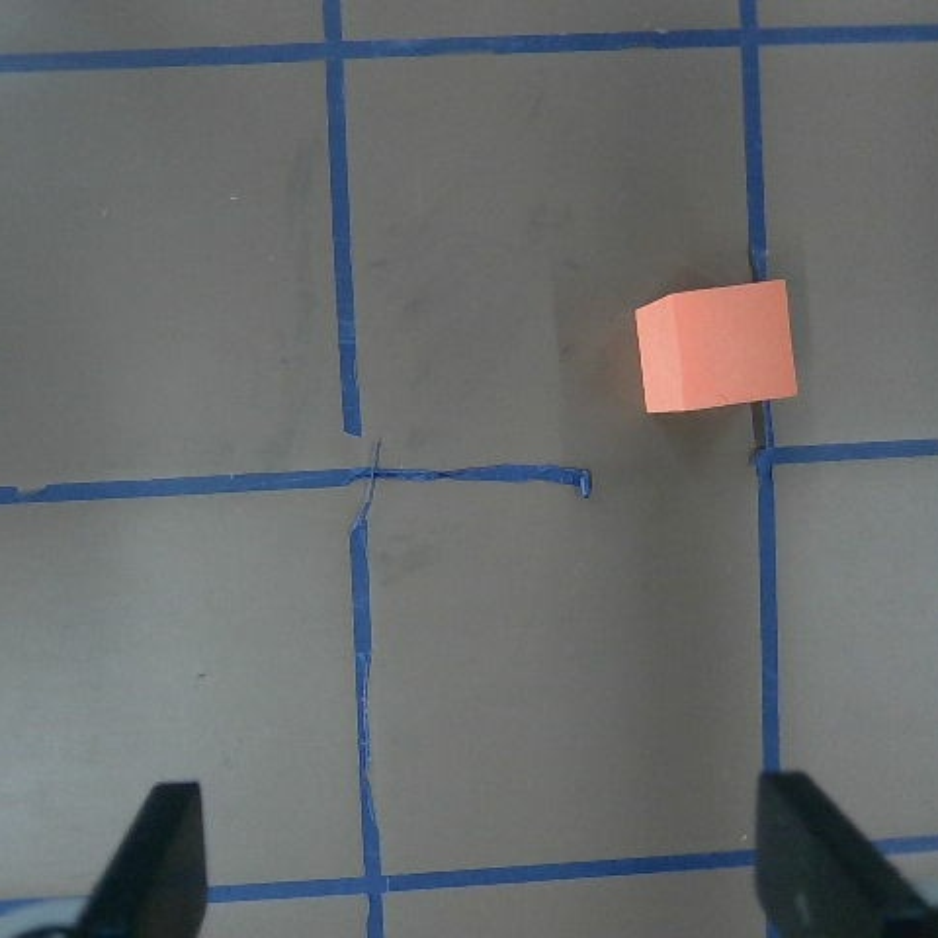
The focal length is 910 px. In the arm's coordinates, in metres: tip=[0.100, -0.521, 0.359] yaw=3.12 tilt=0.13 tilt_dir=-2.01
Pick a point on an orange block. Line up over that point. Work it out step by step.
Orange block: at (718, 346)
Spot straight below the gripper: (401, 583)
Offset right in the picture: about 0.161 m
Offset up in the picture: about 0.122 m
Picture right, in the arm's axes = (cos(yaw), sin(yaw)) = (cos(3.12), sin(3.12)) = (-1.000, 0.022)
Picture up, in the arm's axes = (-sin(yaw), cos(yaw)) = (-0.022, -1.000)
Move = offset right * picture right + offset up * picture up = 0.161 * (-1.000, 0.022) + 0.122 * (-0.022, -1.000) = (-0.164, -0.118) m
Goal = tip + move = (0.100, -0.521) + (-0.164, -0.118) = (-0.064, -0.639) m
Distance to move = sqrt((-0.164)^2 + (-0.118)^2) = 0.202 m
Already lined up (within 0.02 m)? 0.202 >= 0.02, so no
